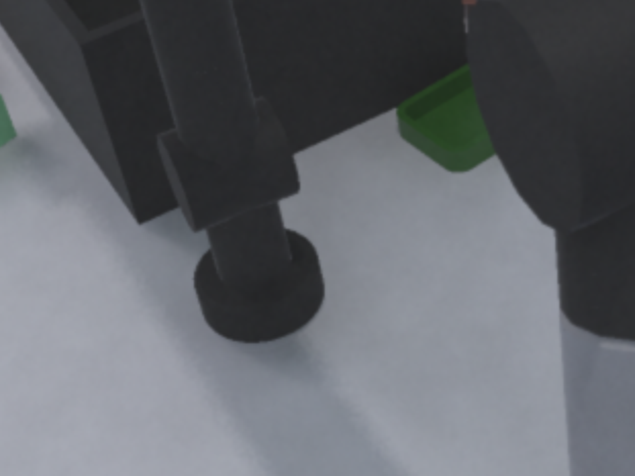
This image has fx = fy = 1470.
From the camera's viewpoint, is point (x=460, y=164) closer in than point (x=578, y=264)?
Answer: Nope.
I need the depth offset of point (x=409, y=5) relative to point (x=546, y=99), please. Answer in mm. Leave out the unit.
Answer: 765
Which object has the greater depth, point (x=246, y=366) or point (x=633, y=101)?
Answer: point (x=246, y=366)
